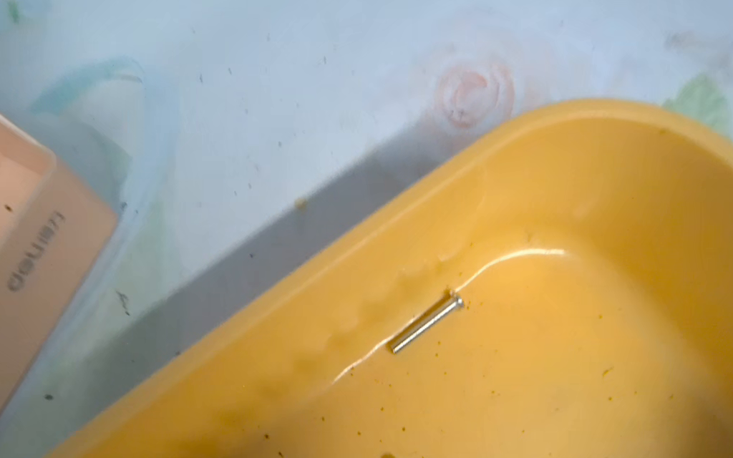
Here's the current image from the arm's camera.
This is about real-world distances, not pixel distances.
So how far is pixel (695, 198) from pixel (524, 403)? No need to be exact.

3 inches

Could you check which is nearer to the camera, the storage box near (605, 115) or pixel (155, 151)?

The storage box near (605, 115)

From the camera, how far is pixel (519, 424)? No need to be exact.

7 inches

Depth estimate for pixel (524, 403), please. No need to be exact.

7 inches

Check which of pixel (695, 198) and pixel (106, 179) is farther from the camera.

Pixel (106, 179)

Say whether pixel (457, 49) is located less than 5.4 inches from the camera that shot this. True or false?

False

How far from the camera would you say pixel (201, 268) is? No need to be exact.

8 inches

